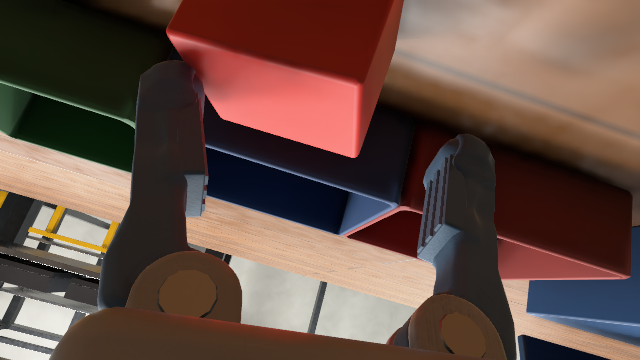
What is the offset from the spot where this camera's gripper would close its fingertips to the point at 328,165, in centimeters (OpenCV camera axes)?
(0.2, 1.0, 5.0)

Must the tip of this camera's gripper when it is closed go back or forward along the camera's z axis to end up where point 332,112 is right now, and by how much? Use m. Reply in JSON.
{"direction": "back", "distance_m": 0.022}

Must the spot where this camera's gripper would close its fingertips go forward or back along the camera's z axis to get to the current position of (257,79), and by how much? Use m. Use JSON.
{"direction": "back", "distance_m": 0.024}

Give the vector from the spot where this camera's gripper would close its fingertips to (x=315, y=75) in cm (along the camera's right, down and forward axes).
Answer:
(-0.2, -0.7, -3.5)

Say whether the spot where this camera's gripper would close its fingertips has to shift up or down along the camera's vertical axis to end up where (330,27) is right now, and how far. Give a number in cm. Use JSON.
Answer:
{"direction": "up", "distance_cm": 1.8}

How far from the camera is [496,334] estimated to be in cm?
7.5

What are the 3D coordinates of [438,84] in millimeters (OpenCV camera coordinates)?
(48, -39, 157)

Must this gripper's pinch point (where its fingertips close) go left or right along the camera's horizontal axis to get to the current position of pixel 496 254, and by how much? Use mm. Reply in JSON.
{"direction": "right", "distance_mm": 41}

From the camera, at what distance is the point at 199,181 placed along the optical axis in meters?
0.086

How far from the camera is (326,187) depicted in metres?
0.291

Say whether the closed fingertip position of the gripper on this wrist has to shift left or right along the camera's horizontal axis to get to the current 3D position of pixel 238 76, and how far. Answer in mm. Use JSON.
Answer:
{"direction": "left", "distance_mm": 22}

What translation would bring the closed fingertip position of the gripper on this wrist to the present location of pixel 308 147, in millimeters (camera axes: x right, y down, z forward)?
(-7, 2, 50)

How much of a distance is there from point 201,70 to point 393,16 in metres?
0.053

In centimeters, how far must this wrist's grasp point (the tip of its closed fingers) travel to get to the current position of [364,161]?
5.7

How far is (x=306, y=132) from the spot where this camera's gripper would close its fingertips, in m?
0.007

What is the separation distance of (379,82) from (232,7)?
48 mm

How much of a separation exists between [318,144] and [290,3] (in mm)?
45

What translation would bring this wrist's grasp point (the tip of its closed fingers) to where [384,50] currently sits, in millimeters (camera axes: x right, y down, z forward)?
(16, -18, -17)

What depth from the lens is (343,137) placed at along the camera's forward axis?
0.369 feet

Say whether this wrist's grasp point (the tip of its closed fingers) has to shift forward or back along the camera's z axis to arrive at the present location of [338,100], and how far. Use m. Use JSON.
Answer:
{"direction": "back", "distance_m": 0.028}
